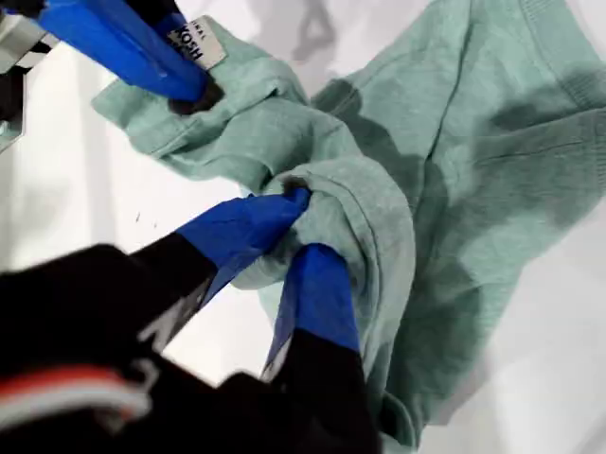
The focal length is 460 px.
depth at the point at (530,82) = 233 millimeters.
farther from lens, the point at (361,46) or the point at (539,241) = The point at (361,46).
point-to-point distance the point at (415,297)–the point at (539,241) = 62 millimeters.
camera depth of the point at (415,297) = 225 millimeters.
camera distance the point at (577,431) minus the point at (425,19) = -45 millimeters.
